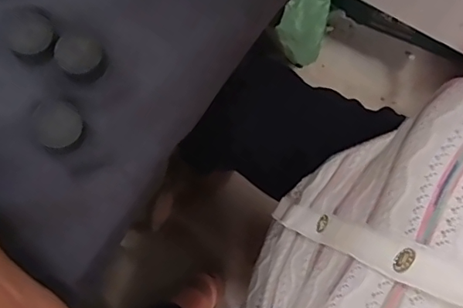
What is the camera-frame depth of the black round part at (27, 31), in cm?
34.9
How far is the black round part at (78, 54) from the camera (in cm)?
34.5
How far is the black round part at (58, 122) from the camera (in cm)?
32.8
